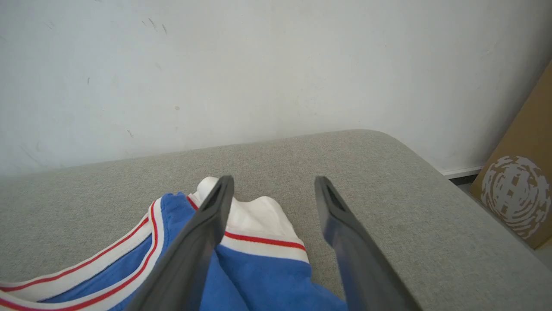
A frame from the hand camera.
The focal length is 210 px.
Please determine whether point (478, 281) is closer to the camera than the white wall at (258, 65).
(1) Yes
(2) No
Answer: 1
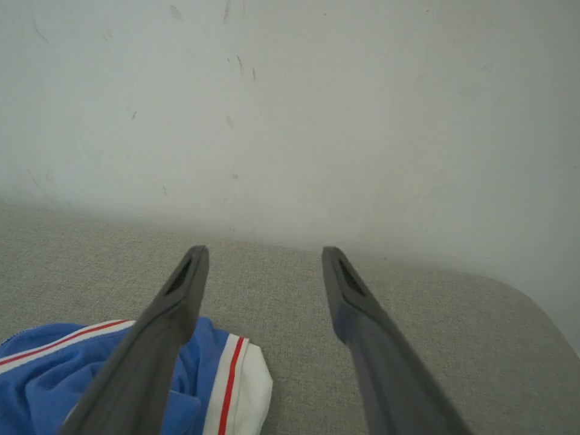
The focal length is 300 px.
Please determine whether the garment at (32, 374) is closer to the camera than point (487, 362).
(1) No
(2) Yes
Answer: 2
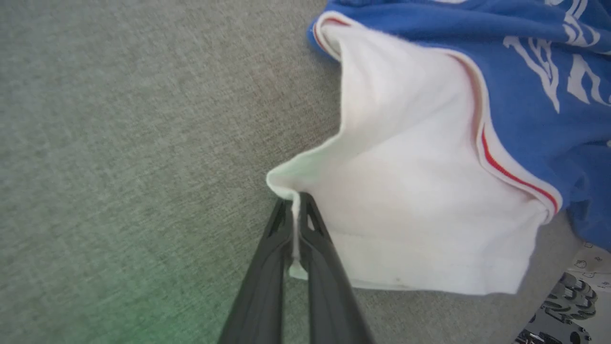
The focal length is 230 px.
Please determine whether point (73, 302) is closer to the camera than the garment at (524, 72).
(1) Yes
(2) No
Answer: 1
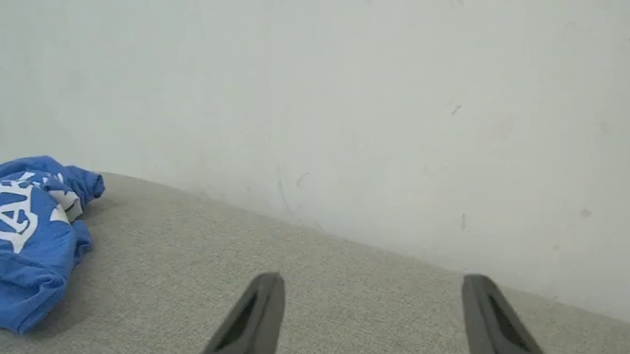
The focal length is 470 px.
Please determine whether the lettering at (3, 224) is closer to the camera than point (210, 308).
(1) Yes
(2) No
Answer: 2
